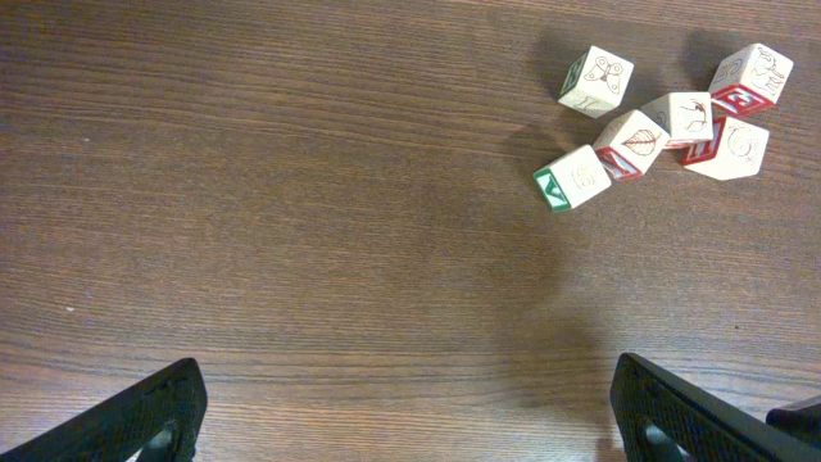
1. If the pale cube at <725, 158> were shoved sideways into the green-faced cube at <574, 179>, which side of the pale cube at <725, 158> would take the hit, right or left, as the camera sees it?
left
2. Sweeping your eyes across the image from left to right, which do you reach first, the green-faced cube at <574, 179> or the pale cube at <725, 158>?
the green-faced cube
